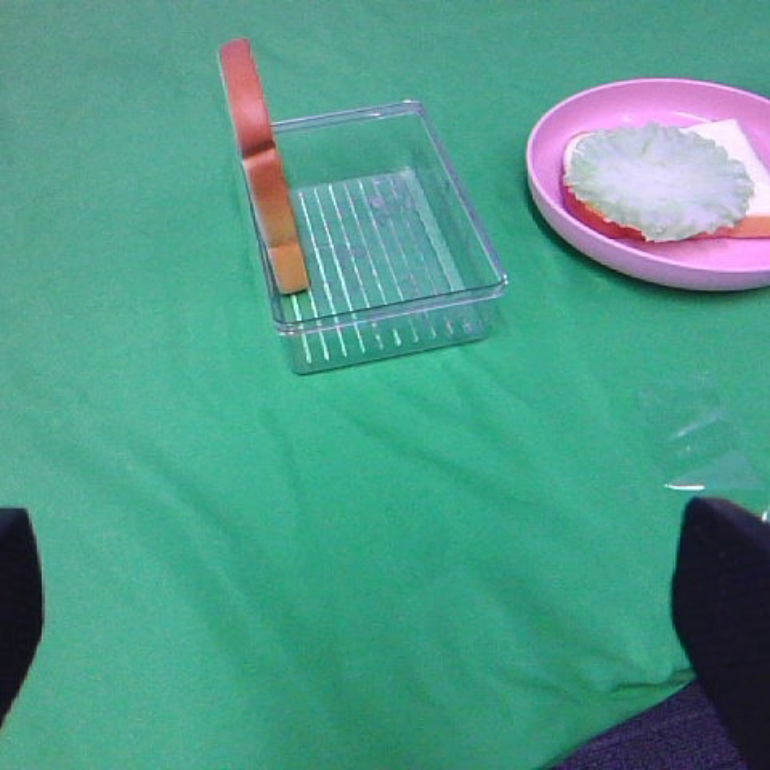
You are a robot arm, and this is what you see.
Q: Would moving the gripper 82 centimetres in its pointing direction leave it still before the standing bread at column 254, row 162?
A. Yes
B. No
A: B
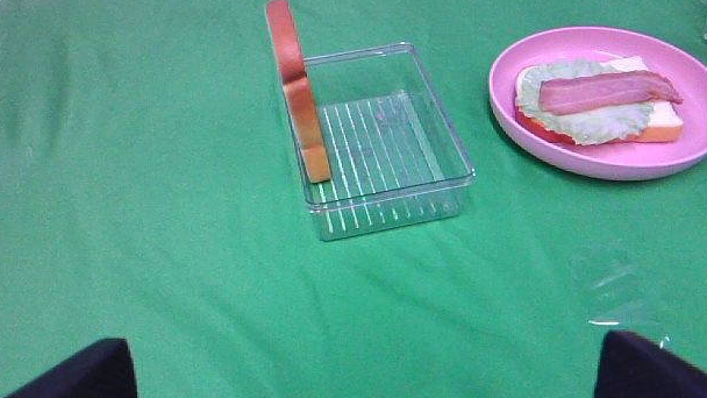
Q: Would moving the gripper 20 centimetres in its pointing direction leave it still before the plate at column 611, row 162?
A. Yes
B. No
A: A
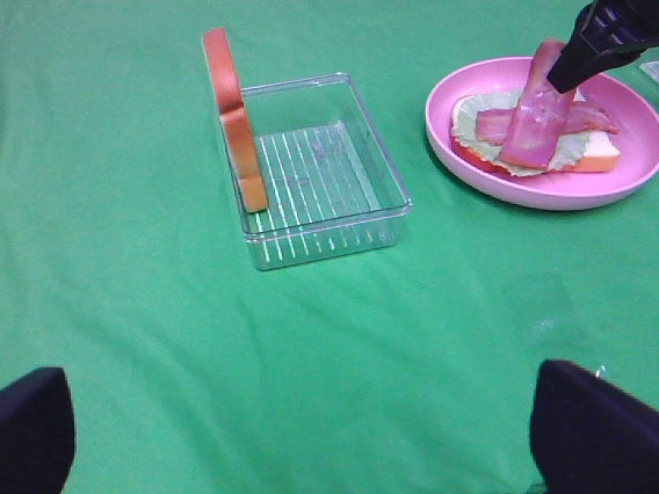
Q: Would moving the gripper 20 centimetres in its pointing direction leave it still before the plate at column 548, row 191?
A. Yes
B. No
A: A
